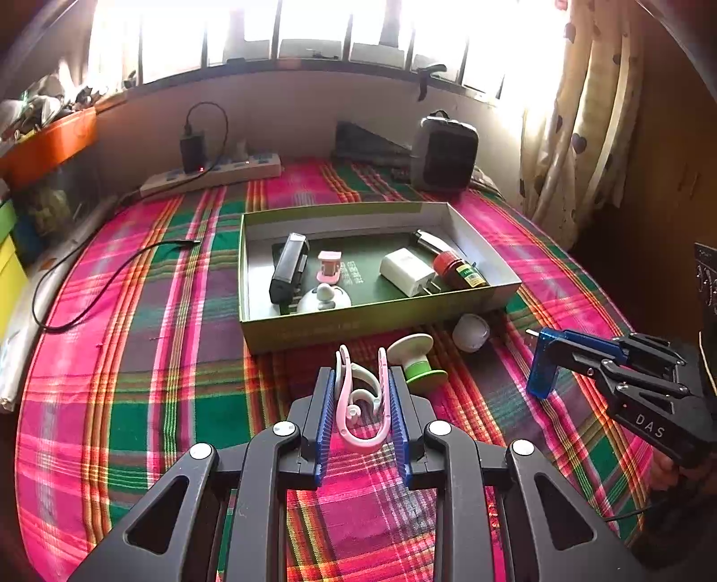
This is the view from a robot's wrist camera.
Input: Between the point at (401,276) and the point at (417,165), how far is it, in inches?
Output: about 10.7 in
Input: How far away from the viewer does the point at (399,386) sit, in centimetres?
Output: about 10.0 cm
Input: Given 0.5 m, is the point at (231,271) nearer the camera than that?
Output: yes
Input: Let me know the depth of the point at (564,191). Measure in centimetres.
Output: about 49.5 cm
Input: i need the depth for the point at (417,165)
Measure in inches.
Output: about 15.9 in
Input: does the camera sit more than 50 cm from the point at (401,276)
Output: no
